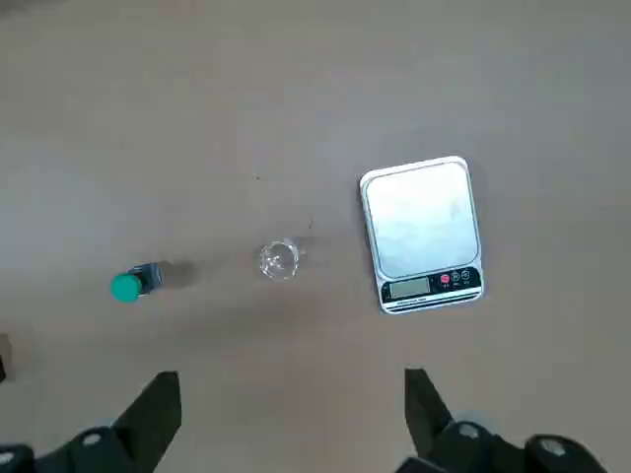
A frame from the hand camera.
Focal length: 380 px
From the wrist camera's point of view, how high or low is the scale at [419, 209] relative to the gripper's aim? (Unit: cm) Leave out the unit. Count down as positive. -5.2
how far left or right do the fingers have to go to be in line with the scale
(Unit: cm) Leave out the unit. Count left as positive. -14.3
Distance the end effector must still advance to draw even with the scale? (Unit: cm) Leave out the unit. 36.0
